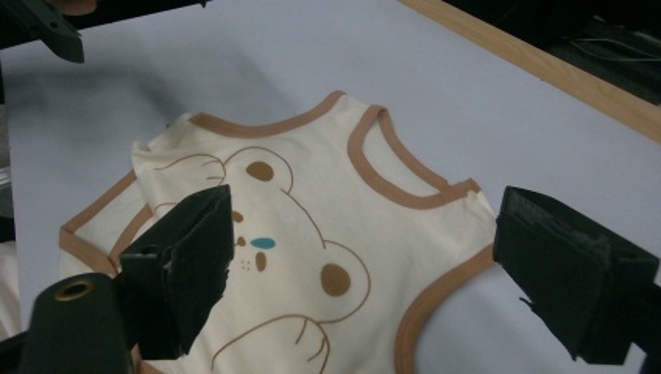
depth from camera for the bodysuit @ [312, 211]
Report lengths in mm.
Answer: From the lens, the bodysuit @ [312, 211] is about 258 millimeters away.
What's the camera's distance to the spot at [586, 58] in mm?
Answer: The distance from the camera to the spot at [586, 58] is 1571 millimeters.
I need to know which is nearer the camera, the spot at [242, 253] or the spot at [264, 91].
Answer: From the camera's viewpoint, the closer of the spot at [242, 253] and the spot at [264, 91] is the spot at [242, 253].
How far is the spot at [314, 304] from me, looking through this camera in mm?
Answer: Measured from the camera, the spot at [314, 304] is 213 millimeters away.
Where along the depth axis is the spot at [312, 215], counting from the camera in mm?
Answer: The camera sees the spot at [312, 215] at a depth of 255 millimeters.
Is the spot at [365, 131] farther from the camera than the spot at [187, 44]? (Y/N)
Answer: N
In three-dimensional space, how far apart are the spot at [312, 215] and the bodysuit @ [312, 211] in mm?
Answer: Measured point to point, the spot at [312, 215] and the bodysuit @ [312, 211] are 4 millimeters apart.
